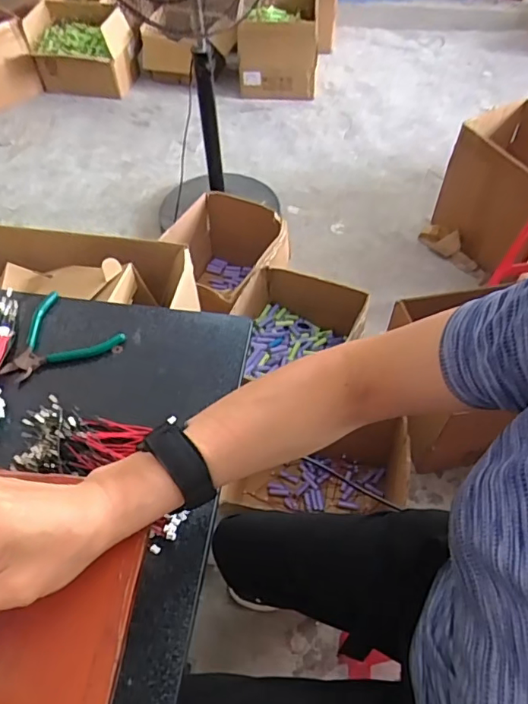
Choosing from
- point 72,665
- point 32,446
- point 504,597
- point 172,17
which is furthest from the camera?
point 172,17

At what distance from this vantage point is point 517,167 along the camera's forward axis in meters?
1.64

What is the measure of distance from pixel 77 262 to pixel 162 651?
1038 mm

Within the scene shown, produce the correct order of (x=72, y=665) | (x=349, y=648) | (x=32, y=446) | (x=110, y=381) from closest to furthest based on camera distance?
(x=72, y=665) → (x=32, y=446) → (x=110, y=381) → (x=349, y=648)

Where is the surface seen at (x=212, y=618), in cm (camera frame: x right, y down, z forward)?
(-11.6, 60.0, 110.1)

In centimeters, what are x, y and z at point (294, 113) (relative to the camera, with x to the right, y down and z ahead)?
(14.9, -114.6, 265.4)

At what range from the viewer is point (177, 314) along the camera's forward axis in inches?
24.35

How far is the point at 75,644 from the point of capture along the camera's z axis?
283mm

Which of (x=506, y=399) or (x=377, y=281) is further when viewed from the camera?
(x=377, y=281)

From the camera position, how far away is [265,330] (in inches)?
58.61

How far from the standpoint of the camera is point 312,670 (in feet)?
3.42

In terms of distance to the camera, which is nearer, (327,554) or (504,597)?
(504,597)

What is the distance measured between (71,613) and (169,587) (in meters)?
0.14

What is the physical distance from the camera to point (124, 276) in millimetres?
1130

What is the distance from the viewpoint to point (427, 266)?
73.41 inches

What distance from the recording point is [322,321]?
150.5 centimetres

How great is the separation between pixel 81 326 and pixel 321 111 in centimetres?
236.8

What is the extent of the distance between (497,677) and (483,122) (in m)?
1.82

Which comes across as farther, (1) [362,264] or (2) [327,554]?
(1) [362,264]

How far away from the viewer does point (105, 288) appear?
3.628 feet

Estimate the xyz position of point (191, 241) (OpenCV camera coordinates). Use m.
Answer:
(-0.241, -0.357, 1.764)

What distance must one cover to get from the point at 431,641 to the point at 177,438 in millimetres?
325

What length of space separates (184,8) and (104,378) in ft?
3.64
